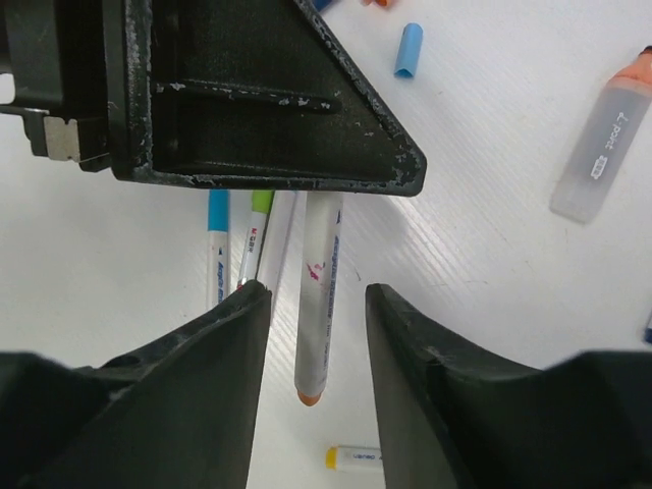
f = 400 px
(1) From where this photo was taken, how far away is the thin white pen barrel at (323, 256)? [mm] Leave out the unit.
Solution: 130
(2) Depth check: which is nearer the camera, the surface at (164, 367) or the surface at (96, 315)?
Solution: surface at (164, 367)
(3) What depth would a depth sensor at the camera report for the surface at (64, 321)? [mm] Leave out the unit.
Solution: 279
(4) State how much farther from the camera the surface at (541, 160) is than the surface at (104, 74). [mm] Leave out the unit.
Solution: 135
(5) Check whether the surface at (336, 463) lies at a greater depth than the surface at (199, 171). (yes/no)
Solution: Yes.
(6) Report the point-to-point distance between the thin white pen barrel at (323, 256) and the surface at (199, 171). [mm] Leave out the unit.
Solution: 47
